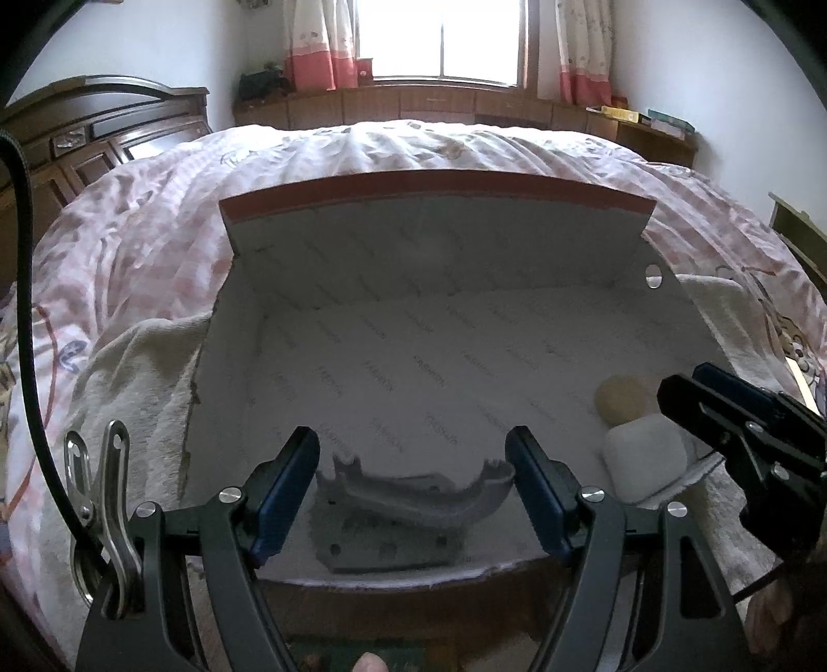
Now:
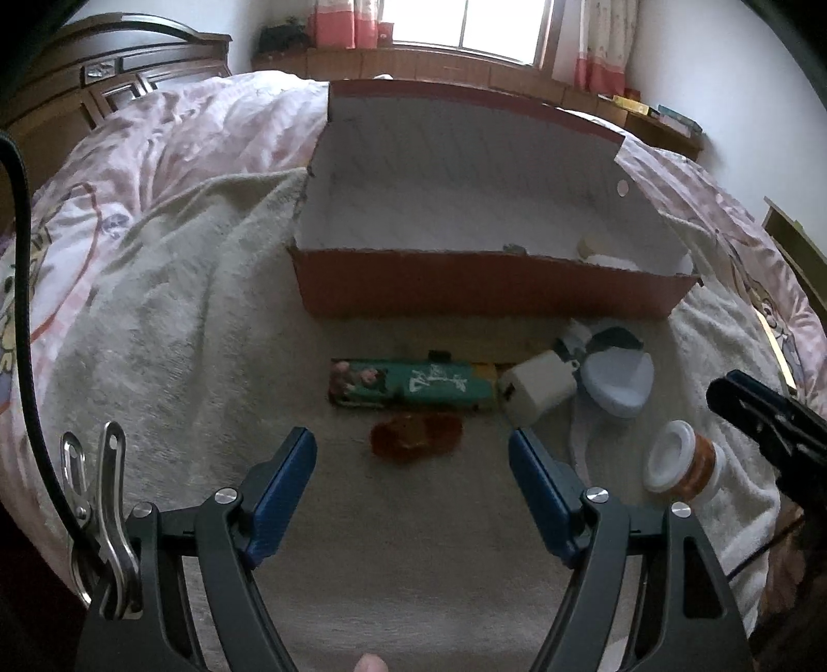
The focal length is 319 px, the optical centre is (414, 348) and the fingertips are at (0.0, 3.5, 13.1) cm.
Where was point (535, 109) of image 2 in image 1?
[531, 185]
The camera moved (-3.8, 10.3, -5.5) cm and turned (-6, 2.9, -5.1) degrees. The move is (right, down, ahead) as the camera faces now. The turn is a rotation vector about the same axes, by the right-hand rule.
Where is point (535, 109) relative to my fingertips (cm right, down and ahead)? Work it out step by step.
Same point in image 1: (531, 185)
Lens distortion: too large to triangulate
Depth ≈ 20.1 cm
Right of the camera ≈ 10.4 cm
Down from the camera ≈ -20.4 cm
From the fingertips = (right, down, depth) - fingertips = (10.4, -20.4, 20.1) - (0.0, 3.5, 13.1) = (10.4, -23.9, 7.0) cm
Between the fingers? no
